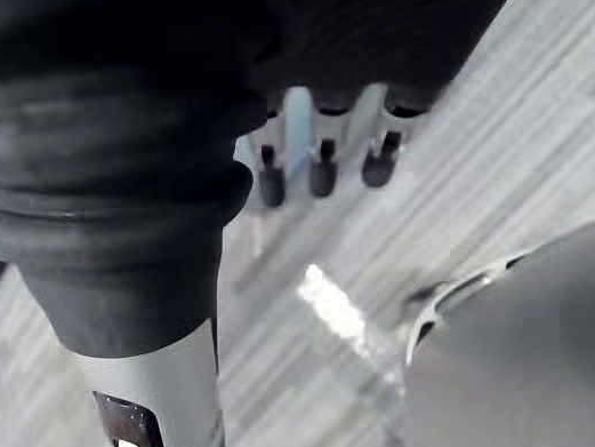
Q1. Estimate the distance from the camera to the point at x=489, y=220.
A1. Roughly 49.4 centimetres from the viewpoint.

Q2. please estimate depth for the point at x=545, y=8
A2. About 48.5 centimetres.

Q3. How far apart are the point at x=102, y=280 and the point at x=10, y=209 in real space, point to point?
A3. I get 1.6 centimetres.

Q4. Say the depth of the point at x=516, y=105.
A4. Roughly 49.1 centimetres.

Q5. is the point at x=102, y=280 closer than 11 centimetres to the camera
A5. yep

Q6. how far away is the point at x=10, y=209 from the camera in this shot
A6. Somewhere near 5.0 centimetres.

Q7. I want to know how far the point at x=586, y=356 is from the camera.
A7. It's 16.3 centimetres away.

